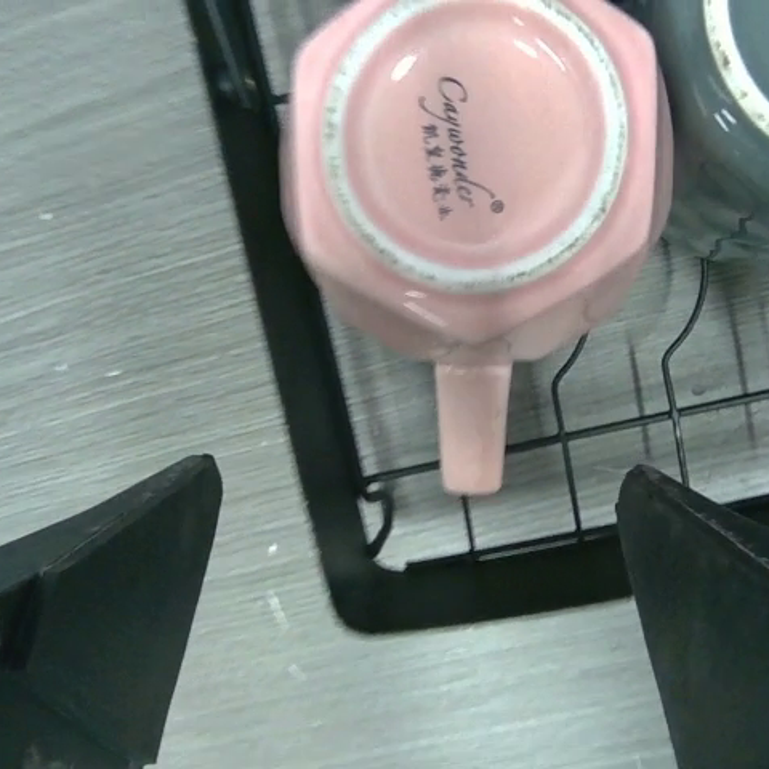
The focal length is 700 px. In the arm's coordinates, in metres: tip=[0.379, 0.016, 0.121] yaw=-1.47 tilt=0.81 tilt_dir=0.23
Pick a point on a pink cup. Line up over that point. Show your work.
Pink cup: at (478, 143)
Going straight down, the gripper lands at: (458, 421)
Offset right in the image ~ 0.015 m
Offset up in the image ~ 0.061 m
Image right, in the arm's axes = (cos(yaw), sin(yaw)) = (cos(-1.47), sin(-1.47)) = (0.101, -0.995)
Image up, in the arm's axes = (-sin(yaw), cos(yaw)) = (0.995, 0.101)
Move = offset right * image right + offset up * image up = 0.015 * (0.101, -0.995) + 0.061 * (0.995, 0.101) = (0.062, -0.009) m
Goal = tip + move = (0.379, 0.016) + (0.062, -0.009) = (0.441, 0.007) m
Length of the move = sqrt(0.062**2 + (-0.009)**2) = 0.063 m
Lined up before moving (within 0.02 m)? 0.063 >= 0.02, so no
